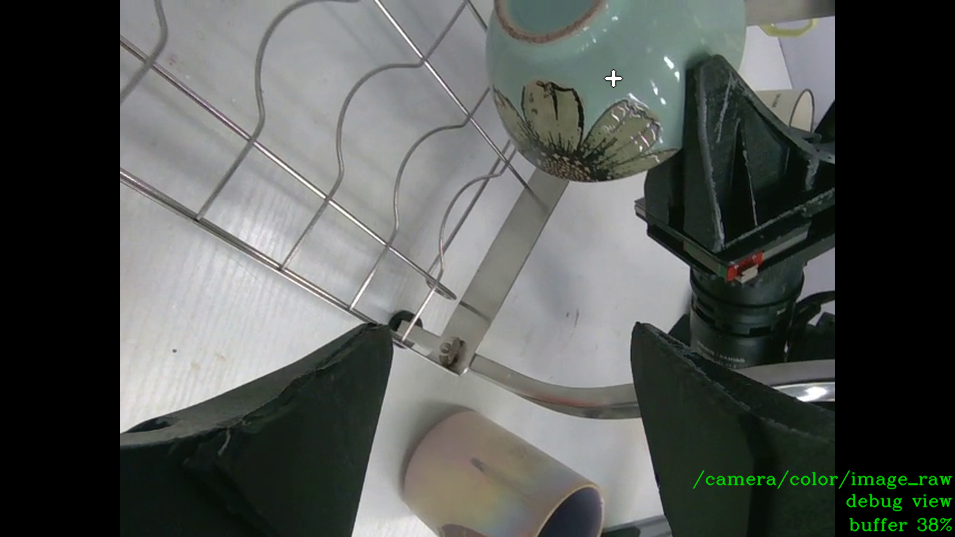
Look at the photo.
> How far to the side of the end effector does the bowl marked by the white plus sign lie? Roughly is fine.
41 mm right
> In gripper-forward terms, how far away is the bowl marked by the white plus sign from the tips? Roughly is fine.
103 mm
